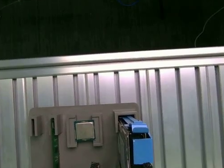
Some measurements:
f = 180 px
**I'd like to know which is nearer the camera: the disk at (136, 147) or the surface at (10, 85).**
the disk at (136, 147)

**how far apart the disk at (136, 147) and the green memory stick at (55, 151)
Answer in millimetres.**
around 187 mm

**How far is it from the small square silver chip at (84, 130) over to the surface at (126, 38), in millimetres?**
around 925 mm

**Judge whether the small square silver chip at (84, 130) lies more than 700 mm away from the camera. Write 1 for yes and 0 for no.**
0

